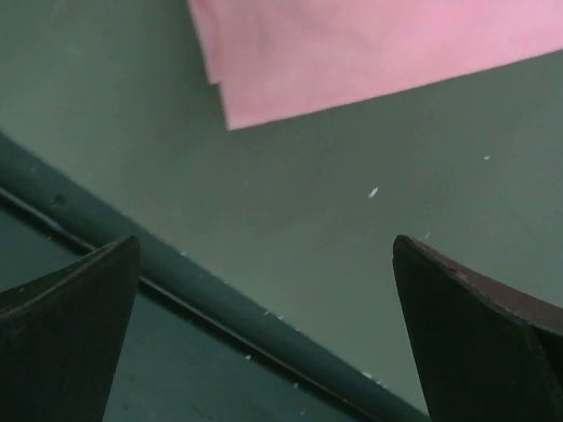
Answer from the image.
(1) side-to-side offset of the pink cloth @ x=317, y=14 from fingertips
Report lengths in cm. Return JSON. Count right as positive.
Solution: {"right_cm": 2.9}
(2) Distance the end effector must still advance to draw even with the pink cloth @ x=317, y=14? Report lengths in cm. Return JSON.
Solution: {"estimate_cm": 15.4}
